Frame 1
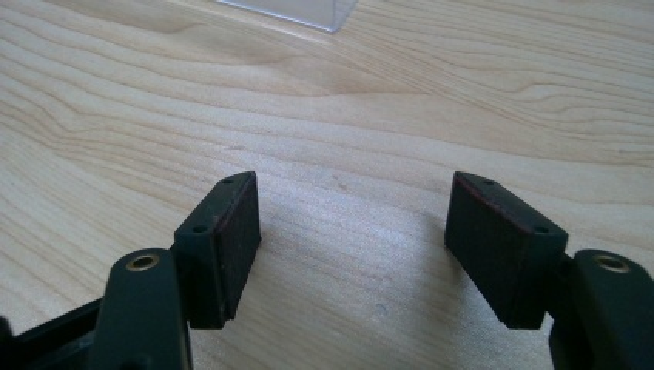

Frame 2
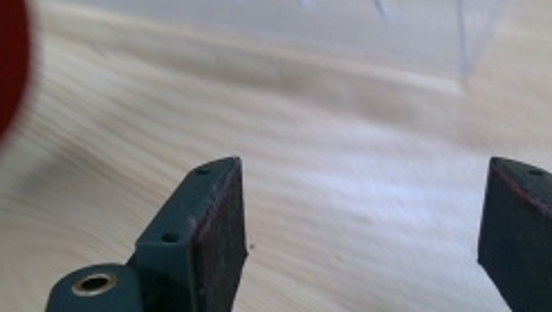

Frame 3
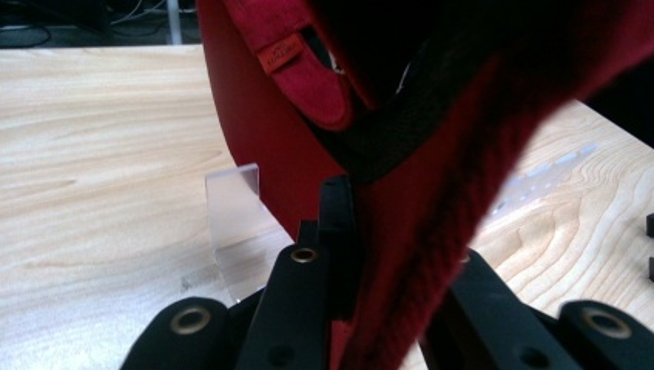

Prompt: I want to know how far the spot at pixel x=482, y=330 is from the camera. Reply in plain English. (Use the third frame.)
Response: 5.5cm.

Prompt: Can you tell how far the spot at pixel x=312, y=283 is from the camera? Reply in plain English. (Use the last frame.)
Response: Roughly 6.8cm.

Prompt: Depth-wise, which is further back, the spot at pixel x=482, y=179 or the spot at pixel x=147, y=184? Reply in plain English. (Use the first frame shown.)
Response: The spot at pixel x=147, y=184 is further.

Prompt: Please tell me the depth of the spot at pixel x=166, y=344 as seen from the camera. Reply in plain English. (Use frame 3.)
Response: 5.4cm, roughly.

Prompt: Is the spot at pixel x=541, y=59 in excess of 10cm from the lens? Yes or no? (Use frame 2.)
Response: yes

